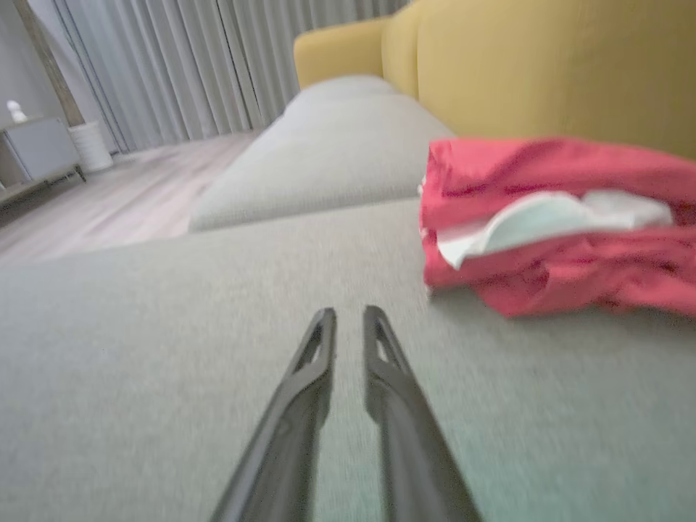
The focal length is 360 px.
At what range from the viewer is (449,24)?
3.192 feet

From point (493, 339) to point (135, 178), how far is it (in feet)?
9.341

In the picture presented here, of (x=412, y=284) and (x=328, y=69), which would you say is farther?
(x=328, y=69)

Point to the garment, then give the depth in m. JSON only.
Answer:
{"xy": [606, 278], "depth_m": 0.189}

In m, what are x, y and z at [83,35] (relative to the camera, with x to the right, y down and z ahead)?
(-2.327, -1.980, 3.166)

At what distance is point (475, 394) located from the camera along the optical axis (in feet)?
0.580

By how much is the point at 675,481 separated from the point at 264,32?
3786 mm

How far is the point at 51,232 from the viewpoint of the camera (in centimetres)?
178.2

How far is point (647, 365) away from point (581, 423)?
5.6 cm

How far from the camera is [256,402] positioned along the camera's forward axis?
0.617 ft

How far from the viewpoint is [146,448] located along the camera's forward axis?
17.3 cm

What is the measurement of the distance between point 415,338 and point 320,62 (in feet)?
9.103

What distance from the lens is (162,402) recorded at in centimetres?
19.6

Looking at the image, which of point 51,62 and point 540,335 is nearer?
point 540,335

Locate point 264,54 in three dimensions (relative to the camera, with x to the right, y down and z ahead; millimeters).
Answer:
(-733, -1824, 3270)

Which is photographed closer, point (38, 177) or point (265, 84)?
point (38, 177)

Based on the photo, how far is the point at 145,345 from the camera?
0.242m

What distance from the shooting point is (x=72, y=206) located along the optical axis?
214.1 centimetres
